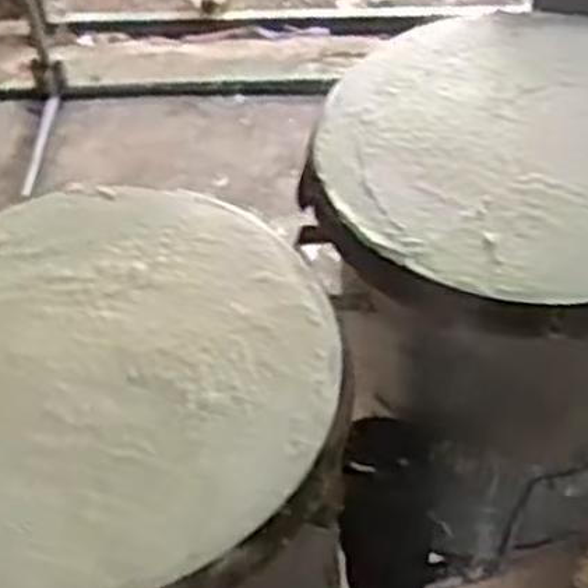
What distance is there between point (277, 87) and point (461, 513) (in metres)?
1.526

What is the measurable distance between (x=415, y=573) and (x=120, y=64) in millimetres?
1665

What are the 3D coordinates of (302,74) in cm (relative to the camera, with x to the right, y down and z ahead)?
(2.3, -50.8, 246.0)

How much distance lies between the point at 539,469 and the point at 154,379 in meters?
0.486

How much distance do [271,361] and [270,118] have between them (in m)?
1.648

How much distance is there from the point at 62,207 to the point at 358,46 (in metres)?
1.820

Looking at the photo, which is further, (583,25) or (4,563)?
(583,25)

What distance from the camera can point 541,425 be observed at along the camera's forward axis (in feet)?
3.205

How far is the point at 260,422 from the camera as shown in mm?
738

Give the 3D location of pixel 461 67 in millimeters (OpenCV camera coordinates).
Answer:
(165, -220, 1015)

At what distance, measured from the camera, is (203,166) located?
226.4cm

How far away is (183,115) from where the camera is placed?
2.378 meters

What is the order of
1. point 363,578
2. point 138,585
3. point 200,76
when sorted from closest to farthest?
1. point 138,585
2. point 363,578
3. point 200,76

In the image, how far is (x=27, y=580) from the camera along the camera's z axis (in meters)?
0.670

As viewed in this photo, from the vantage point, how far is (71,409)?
75.1 centimetres

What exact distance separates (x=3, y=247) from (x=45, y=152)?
1397 mm

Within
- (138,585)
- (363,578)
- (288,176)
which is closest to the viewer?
(138,585)

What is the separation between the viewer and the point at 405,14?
9.125 ft

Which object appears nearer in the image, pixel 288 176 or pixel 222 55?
pixel 288 176

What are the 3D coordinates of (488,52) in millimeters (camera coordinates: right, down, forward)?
(192, -237, 1023)

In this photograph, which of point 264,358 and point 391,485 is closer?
point 264,358

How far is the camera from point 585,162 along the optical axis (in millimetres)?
915

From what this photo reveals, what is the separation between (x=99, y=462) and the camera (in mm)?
721
